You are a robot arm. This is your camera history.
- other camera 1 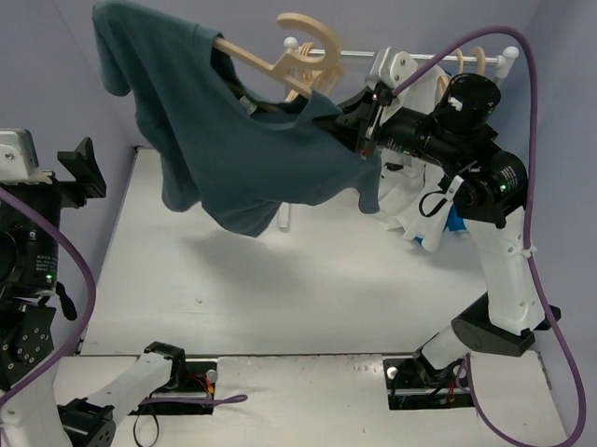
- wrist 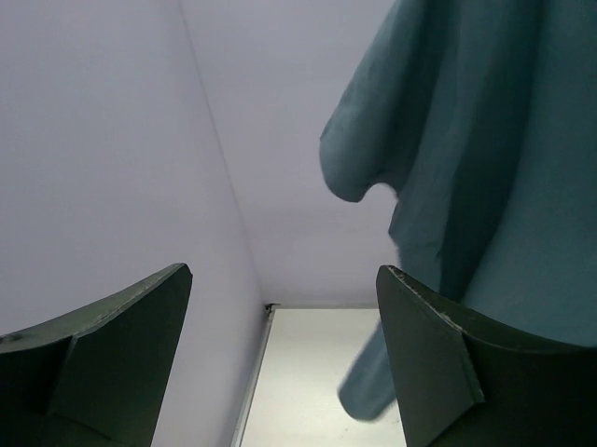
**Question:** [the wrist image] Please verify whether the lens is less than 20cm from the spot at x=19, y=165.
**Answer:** no

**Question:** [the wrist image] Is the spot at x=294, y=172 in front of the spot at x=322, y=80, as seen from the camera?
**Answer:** no

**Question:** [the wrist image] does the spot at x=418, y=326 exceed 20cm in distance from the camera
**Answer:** no

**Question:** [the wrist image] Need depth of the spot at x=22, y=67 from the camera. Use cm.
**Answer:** 31.8cm

